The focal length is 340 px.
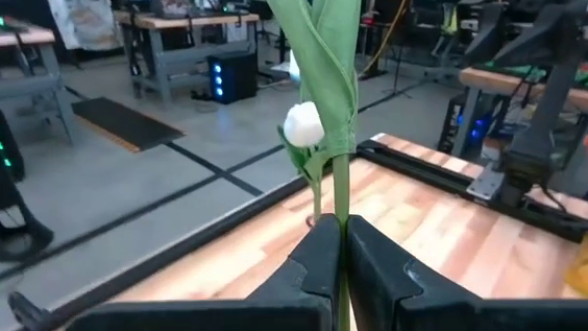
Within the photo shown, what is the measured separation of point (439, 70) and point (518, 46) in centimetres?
483.0

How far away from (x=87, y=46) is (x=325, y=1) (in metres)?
5.753

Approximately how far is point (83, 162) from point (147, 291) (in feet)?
8.197

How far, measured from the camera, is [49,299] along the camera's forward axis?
1.517 metres

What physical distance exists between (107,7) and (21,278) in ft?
14.292

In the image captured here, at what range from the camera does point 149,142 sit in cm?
288.7

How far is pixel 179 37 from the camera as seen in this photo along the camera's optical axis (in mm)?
3603

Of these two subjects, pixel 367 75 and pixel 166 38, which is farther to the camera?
pixel 367 75

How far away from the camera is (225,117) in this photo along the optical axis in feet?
11.270

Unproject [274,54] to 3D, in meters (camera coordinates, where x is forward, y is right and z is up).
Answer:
(5.242, -0.290, 1.694)

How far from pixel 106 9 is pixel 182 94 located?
200.9cm

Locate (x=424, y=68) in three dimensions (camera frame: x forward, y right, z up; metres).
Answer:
(4.752, 1.871, 1.384)

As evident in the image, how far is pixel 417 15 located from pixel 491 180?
3.949 meters

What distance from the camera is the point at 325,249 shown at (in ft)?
0.258

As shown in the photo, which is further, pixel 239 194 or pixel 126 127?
pixel 126 127

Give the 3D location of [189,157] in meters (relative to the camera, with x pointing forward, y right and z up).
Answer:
(2.683, -0.815, 0.064)

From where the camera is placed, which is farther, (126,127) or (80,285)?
(126,127)

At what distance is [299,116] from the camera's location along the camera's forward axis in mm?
276

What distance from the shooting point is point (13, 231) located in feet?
5.971

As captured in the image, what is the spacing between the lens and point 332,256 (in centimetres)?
7.5

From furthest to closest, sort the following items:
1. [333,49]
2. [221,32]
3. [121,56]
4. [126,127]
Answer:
[121,56]
[221,32]
[126,127]
[333,49]

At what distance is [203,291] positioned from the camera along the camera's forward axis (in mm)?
499

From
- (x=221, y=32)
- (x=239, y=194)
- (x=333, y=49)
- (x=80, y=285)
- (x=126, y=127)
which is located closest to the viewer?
(x=333, y=49)
